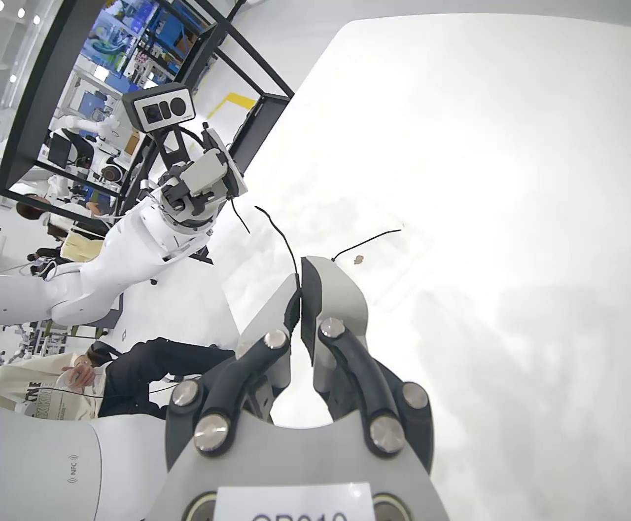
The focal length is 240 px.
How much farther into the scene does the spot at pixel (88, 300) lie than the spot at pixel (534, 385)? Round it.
26 centimetres
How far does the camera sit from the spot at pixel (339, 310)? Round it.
9 centimetres
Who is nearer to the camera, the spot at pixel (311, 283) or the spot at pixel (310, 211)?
the spot at pixel (311, 283)
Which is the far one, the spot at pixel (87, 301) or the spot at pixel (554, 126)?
the spot at pixel (87, 301)
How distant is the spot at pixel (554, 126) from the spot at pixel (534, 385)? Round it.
24 centimetres
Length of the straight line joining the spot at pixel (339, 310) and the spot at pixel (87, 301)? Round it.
56 centimetres
